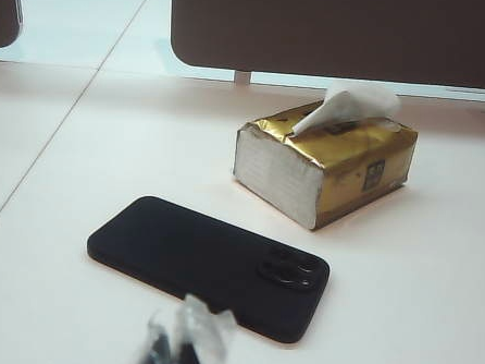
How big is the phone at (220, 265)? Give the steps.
Real size ≈ 16.2 cm
Endpoints: (111, 219), (316, 307)
Apparent size = sqrt((316 - 111)^2 + (307 - 219)^2) = 223 px
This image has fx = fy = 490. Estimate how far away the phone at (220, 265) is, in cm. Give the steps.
Distance = focal length * real size / apparent size = 490 * 16.2 / 223 = 35.6 cm
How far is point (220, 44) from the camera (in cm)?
65.3
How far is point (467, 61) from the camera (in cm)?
66.2
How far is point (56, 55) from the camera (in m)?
0.734
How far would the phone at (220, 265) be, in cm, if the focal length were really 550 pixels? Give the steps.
Distance = focal length * real size / apparent size = 550 * 16.2 / 223 = 40.0 cm
